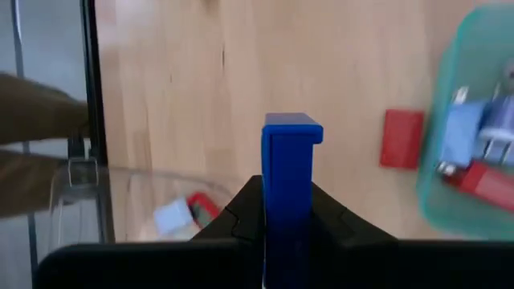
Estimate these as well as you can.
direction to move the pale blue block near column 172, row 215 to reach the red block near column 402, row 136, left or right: right
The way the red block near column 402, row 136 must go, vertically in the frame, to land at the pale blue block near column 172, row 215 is down.
